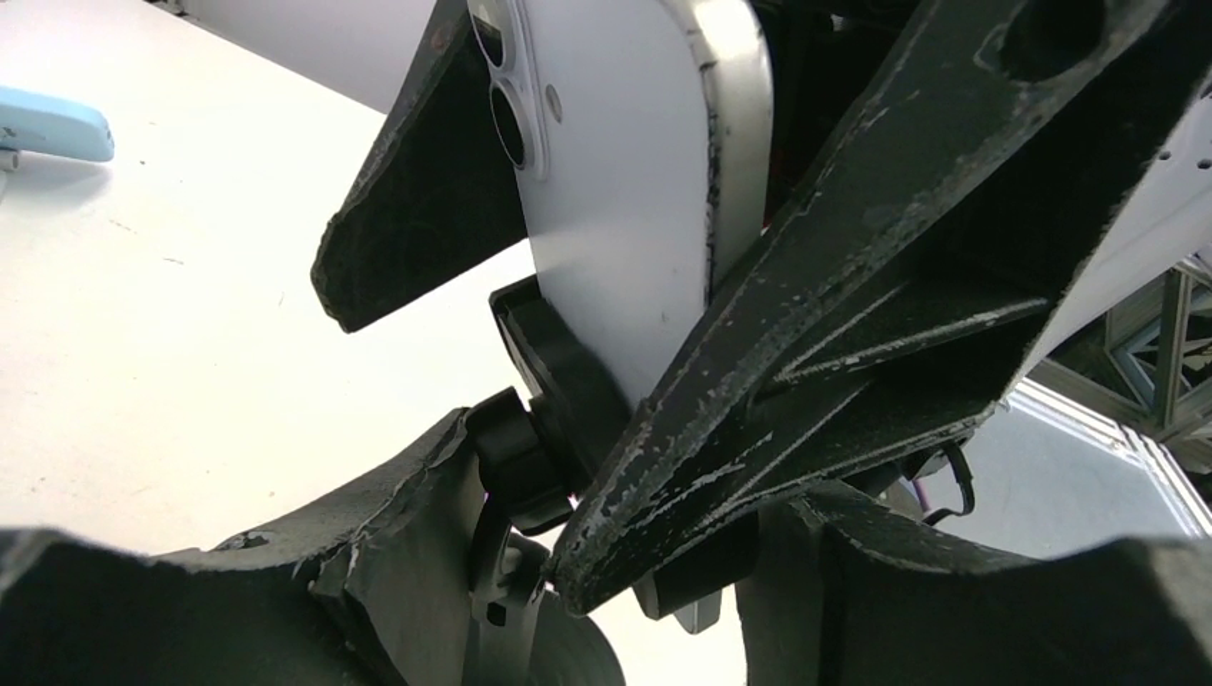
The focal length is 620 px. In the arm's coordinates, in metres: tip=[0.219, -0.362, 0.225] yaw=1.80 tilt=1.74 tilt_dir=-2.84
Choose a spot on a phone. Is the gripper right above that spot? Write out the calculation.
Phone: at (52, 125)
Spot straight below the gripper: below the image
Error right in the image ~ -0.295 m
Error up in the image ~ 0.249 m
Image right, in the arm's axes = (cos(yaw), sin(yaw)) = (cos(1.80), sin(1.80)) = (-0.227, 0.974)
Image up, in the arm's axes = (-sin(yaw), cos(yaw)) = (-0.974, -0.227)
Move = error right * image right + error up * image up = -0.295 * (-0.227, 0.974) + 0.249 * (-0.974, -0.227) = (-0.176, -0.344) m
Target = tip + move = (0.219, -0.362) + (-0.176, -0.344) = (0.043, -0.706) m
Distance to move = sqrt((-0.176)**2 + (-0.344)**2) = 0.386 m
Lined up (within 0.02 m)? 0.386 >= 0.02, so no
